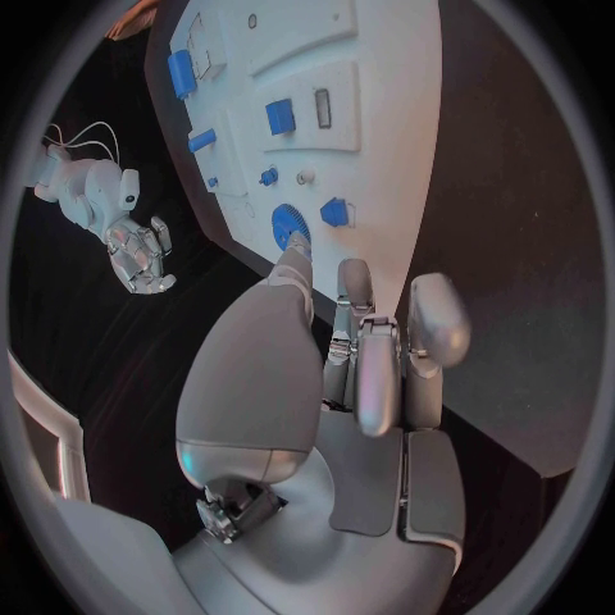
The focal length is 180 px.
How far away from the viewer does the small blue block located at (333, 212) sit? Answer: 15cm.
